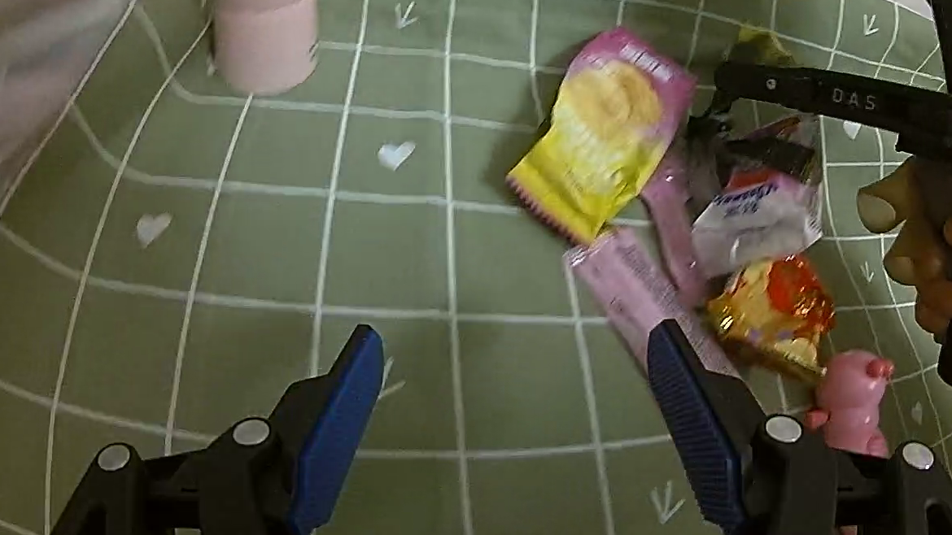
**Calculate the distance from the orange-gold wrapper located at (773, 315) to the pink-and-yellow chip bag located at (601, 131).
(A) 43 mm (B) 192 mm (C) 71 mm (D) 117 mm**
(D) 117 mm

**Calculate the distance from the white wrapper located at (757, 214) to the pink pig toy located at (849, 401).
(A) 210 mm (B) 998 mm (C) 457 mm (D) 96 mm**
(D) 96 mm

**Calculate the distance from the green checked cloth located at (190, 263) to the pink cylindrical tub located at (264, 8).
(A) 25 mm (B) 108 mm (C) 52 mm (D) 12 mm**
(B) 108 mm

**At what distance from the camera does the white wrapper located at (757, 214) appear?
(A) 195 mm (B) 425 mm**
(A) 195 mm

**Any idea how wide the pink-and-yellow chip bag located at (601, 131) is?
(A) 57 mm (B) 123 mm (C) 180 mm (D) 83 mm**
(A) 57 mm

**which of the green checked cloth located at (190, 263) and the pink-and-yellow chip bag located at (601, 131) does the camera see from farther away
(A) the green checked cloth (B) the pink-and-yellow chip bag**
(B) the pink-and-yellow chip bag

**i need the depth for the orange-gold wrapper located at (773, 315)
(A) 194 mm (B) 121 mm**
(A) 194 mm

